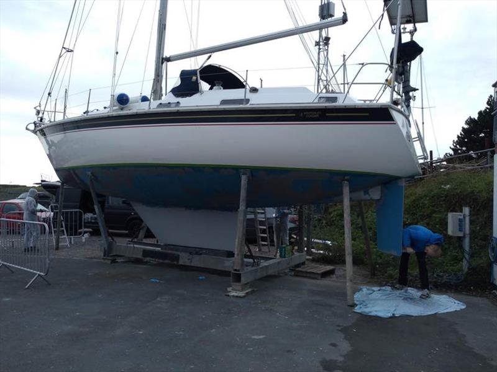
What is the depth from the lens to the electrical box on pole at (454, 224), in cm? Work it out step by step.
Opposite edges: (455, 212), (455, 237)
True span across the line of sight ≈ 37.8 cm
Span in the image = 237 − 212 = 25 px
Focal length ≈ 450 px
Distance from the camera = focal length × true span ÷ span in the image = 450 × 37.8 ÷ 25 = 680.4 cm
